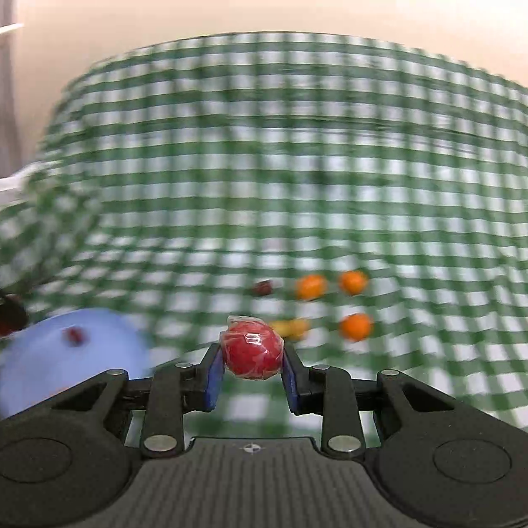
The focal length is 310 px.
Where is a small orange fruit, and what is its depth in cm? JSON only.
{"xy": [356, 327], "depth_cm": 36.2}
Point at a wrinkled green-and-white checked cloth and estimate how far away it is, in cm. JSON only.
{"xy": [201, 168], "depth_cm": 58.7}
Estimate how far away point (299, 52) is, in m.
0.50
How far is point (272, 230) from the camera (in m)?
0.58
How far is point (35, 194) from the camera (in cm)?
44.4
